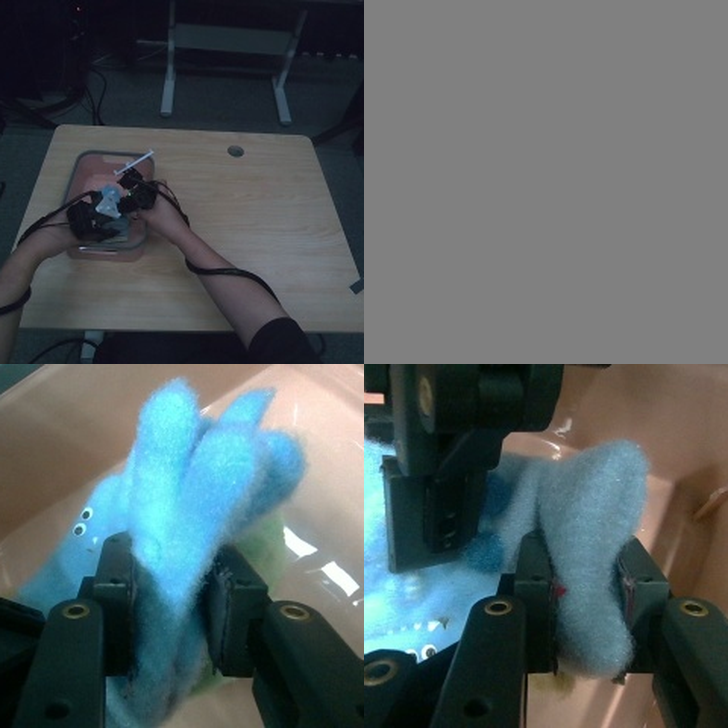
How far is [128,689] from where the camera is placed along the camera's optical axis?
7.6 cm

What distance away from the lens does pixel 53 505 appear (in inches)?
7.74

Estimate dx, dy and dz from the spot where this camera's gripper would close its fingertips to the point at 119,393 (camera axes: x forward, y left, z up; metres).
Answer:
(0.052, 0.024, 0.084)

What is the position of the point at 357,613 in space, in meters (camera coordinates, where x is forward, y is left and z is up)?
(0.154, -0.074, -0.029)

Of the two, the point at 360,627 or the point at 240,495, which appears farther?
the point at 360,627

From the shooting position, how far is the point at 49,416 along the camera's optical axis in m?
0.153

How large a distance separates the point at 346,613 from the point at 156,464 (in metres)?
0.121

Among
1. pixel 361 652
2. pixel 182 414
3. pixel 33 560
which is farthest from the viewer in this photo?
pixel 33 560

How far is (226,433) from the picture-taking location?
0.070 metres

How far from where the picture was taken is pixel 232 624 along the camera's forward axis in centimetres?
7.3

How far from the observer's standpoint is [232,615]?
2.86 inches

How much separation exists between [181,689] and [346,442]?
15.9 cm

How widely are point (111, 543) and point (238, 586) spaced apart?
1.39 inches

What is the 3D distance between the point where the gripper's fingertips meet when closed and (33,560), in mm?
109

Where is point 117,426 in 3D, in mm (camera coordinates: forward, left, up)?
(179, 36, 66)

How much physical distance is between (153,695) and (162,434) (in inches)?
2.35

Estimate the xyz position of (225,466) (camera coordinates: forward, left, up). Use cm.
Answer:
(7.0, -0.9, 1.6)

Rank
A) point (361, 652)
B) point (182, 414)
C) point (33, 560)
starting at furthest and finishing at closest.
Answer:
1. point (33, 560)
2. point (361, 652)
3. point (182, 414)

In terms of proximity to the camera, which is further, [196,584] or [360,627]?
[360,627]

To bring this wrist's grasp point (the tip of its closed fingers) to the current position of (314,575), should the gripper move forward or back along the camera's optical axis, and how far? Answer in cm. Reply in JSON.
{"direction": "forward", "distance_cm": 5.0}

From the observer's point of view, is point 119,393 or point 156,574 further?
point 119,393

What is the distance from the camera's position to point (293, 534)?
0.171 m

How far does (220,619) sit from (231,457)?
1.38 inches

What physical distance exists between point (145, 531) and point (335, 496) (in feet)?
0.416

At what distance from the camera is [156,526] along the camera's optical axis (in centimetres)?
7.9

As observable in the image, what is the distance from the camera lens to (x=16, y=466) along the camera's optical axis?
16.3 cm

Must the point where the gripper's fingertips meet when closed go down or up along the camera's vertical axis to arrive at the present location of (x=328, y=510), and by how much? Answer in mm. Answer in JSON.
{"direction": "up", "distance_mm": 24}
